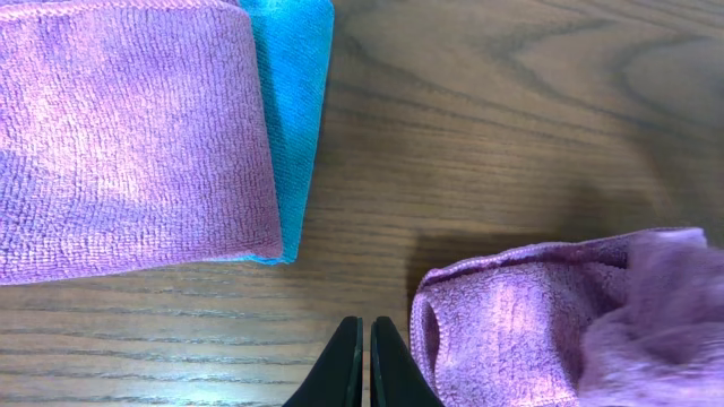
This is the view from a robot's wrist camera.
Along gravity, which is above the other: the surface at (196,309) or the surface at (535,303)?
the surface at (535,303)

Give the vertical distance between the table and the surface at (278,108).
about 3.0 centimeters

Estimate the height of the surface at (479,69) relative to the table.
about 0.0 centimeters

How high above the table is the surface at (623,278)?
about 5.2 centimeters

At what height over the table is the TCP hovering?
about 10.5 centimeters

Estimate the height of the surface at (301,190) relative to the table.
about 2.3 centimeters

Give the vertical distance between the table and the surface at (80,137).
about 5.3 centimeters

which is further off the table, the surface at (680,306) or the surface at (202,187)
the surface at (680,306)

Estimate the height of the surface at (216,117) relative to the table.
about 5.2 centimeters

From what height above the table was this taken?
about 20.2 centimeters

